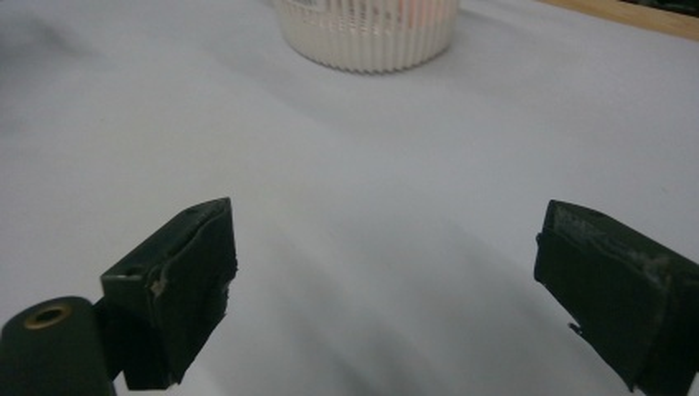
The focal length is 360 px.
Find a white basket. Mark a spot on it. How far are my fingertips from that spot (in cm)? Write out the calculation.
Where the fingertips would meet: pixel (377, 218), depth ≈ 11.2 cm
White basket: pixel (370, 37), depth ≈ 24.0 cm
Ahead = object depth − fingertip depth = 24.0 − 11.2 = 12.8 cm
Right of the fingertips ≈ 0.5 cm
Down from the fingertips ≈ -11.4 cm
Distance = √(ahead² + right² + down²) = √(12.8² + 0.5² + (-11.4)²) = 17.1 cm
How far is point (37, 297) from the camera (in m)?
0.162
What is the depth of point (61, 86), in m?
0.278
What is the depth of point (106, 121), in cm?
24.6
